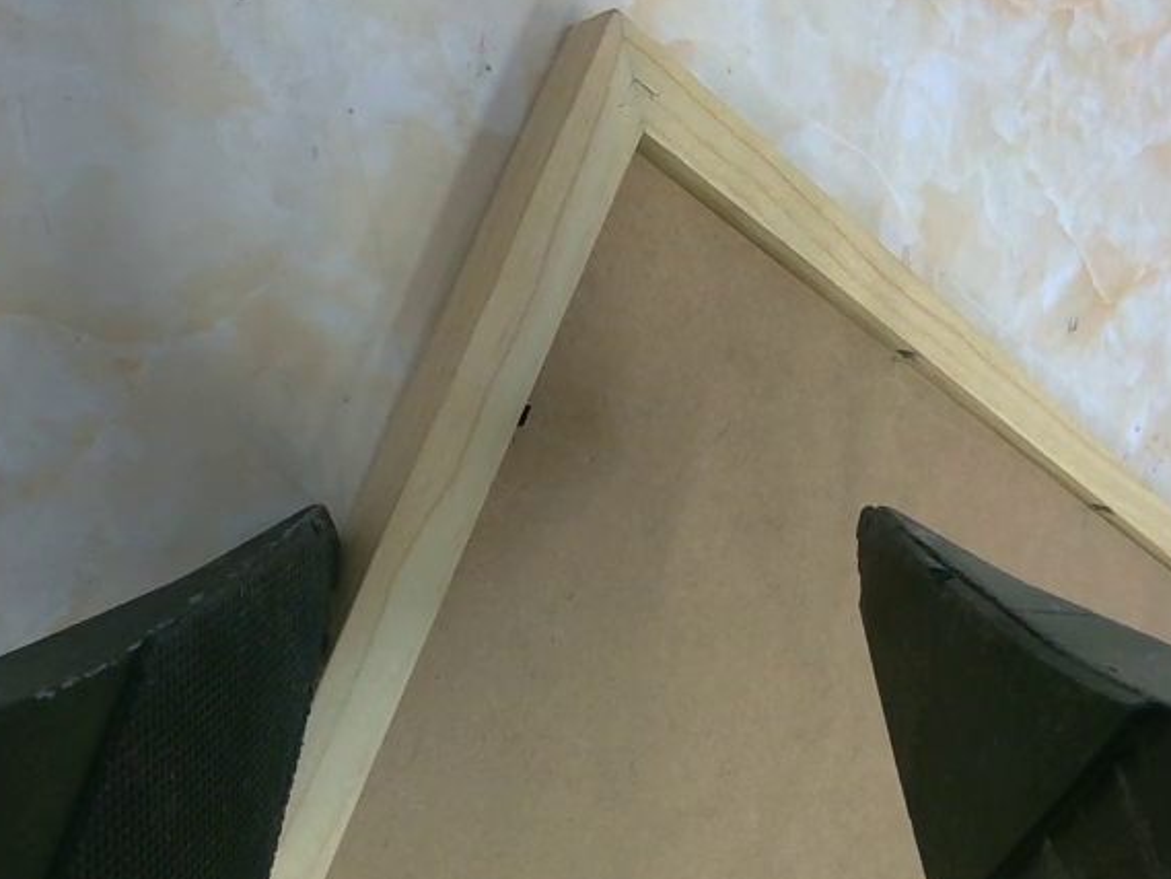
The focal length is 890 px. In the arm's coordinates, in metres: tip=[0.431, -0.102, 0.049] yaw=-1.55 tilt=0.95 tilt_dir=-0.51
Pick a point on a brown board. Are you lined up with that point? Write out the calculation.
Brown board: pixel (634, 760)
Spot straight below the gripper: (525, 508)
Gap right in the picture ≈ 0.029 m
Gap up in the picture ≈ -0.059 m
Picture right, in the arm's axes = (cos(yaw), sin(yaw)) = (cos(-1.55), sin(-1.55)) = (0.021, -1.000)
Picture up, in the arm's axes = (-sin(yaw), cos(yaw)) = (1.000, 0.021)
Move = gap right × picture right + gap up × picture up = 0.029 × (0.021, -1.000) + (-0.059) × (1.000, 0.021) = (-0.058, -0.030) m
Target = tip + move = (0.431, -0.102) + (-0.058, -0.030) = (0.373, -0.132) m
Distance to move = √((-0.058)² + (-0.030)²) = 0.065 m
Lined up (within 0.02 m)? 0.065 ≥ 0.02, so no
